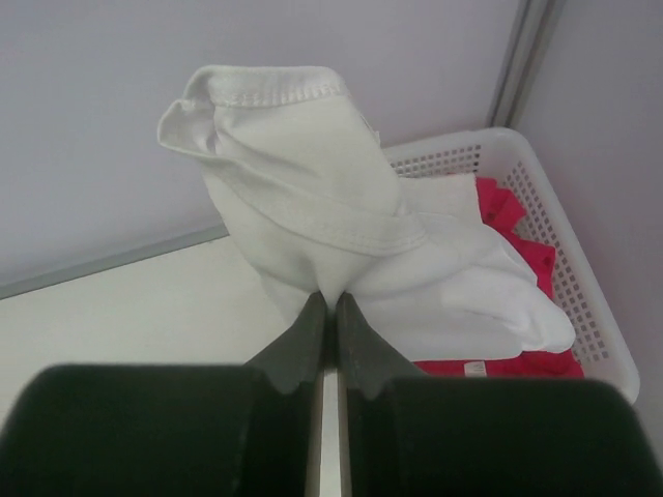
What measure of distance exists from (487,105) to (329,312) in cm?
52.6

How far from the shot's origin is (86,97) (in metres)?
0.407

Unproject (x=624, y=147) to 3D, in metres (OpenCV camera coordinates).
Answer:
(0.272, -0.100, 0.373)

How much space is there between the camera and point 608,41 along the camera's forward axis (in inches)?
14.11

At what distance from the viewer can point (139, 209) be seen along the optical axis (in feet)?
1.877

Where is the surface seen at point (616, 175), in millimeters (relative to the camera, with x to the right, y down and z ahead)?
(278, -77, 392)

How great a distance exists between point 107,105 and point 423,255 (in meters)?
0.409

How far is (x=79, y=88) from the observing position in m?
0.396

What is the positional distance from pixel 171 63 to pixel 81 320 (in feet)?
1.401

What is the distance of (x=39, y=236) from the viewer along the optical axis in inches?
22.58

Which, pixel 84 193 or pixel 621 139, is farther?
pixel 84 193

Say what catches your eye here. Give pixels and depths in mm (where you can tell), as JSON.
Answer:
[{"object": "white lattice basket", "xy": [580, 280], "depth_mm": 442}, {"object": "crimson t-shirt", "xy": [518, 243]}, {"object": "white t-shirt", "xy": [311, 207], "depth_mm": 141}]

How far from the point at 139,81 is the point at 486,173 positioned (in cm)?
45.0

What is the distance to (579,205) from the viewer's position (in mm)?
465

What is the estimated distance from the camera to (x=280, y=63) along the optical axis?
426 mm

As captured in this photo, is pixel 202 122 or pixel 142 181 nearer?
pixel 202 122

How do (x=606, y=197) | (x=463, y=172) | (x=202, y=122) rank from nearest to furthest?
(x=202, y=122), (x=606, y=197), (x=463, y=172)

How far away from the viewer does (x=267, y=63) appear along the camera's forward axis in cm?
42.2
